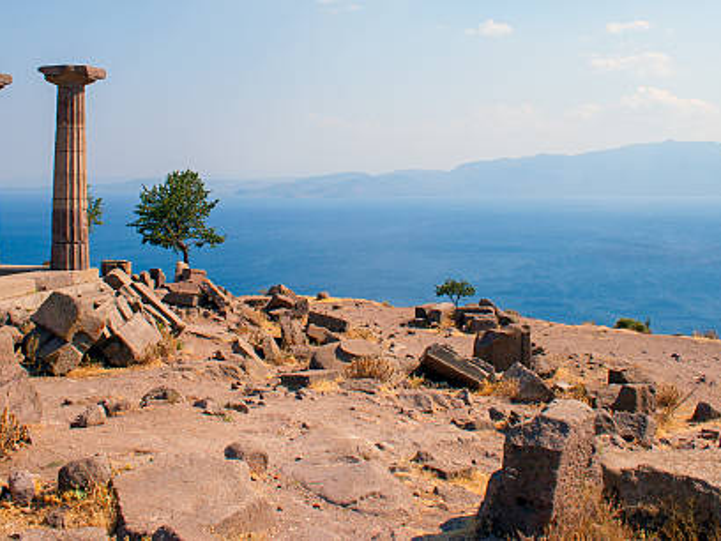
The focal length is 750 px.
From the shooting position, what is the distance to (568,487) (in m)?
6.58

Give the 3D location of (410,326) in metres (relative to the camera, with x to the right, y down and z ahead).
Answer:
(1.76, 1.96, 26.43)

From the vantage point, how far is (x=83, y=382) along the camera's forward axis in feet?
41.7

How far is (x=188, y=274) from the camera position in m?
27.2

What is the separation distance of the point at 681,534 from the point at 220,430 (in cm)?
594

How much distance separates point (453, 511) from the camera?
25.9 feet

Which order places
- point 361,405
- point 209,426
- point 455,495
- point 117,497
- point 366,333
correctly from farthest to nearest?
point 366,333
point 361,405
point 209,426
point 455,495
point 117,497

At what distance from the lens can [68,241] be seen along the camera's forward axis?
2248cm

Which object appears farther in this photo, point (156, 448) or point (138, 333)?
point (138, 333)

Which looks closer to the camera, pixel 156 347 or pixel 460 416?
pixel 460 416

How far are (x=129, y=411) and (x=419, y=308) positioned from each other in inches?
692

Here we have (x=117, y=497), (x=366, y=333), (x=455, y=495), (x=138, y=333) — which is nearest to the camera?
(x=117, y=497)

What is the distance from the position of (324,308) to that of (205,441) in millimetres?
19054

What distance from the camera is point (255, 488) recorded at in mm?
7564

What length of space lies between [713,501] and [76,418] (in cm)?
792

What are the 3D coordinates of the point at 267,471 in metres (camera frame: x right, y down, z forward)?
(-1.08, 2.32, 8.68)

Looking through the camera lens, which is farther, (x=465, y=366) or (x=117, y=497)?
(x=465, y=366)

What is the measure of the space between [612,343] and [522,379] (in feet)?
40.9

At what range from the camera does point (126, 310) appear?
15.3 m

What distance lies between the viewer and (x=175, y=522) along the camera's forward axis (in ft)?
20.8

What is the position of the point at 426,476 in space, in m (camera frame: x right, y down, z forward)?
(0.79, 2.47, 9.05)

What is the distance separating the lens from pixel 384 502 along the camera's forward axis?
7.94 m

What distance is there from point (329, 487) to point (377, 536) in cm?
127
